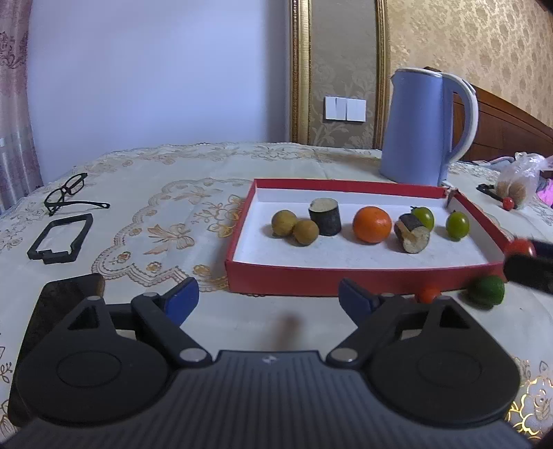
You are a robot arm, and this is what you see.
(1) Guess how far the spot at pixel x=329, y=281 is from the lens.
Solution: 19cm
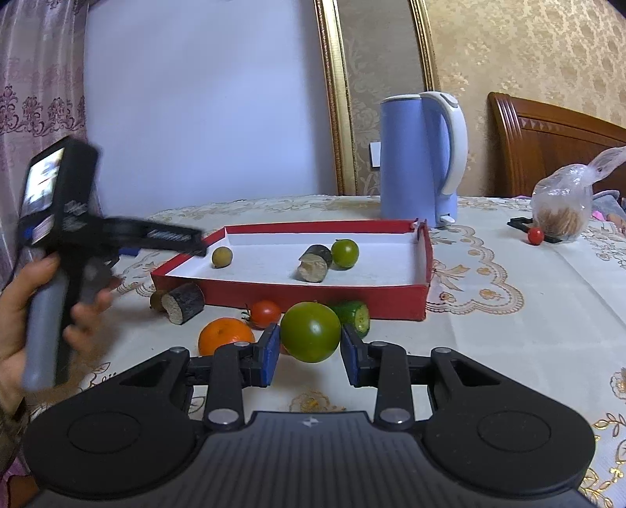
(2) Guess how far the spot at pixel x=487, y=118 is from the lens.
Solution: 89cm
